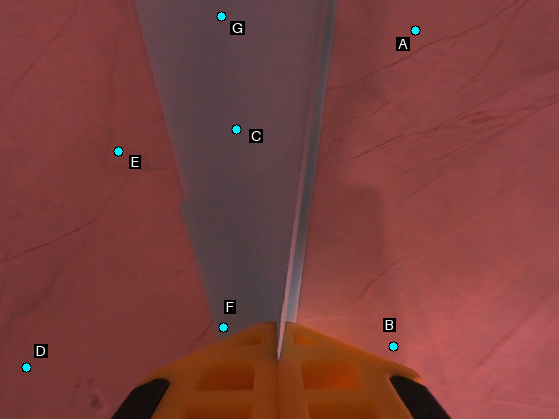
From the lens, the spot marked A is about 11.5 centimeters away.
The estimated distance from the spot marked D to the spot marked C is 9.7 centimeters.
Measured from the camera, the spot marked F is 10.4 centimeters away.
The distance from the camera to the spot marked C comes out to 11.1 centimeters.
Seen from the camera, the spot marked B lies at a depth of 10.2 centimeters.
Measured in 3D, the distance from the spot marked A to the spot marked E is 10.6 centimeters.
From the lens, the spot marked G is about 11.6 centimeters away.
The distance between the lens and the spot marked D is 10.3 centimeters.
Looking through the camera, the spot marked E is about 11.2 centimeters away.
